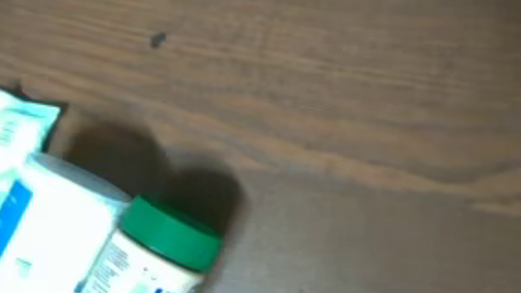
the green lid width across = 0.028 meters
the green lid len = 0.065 meters
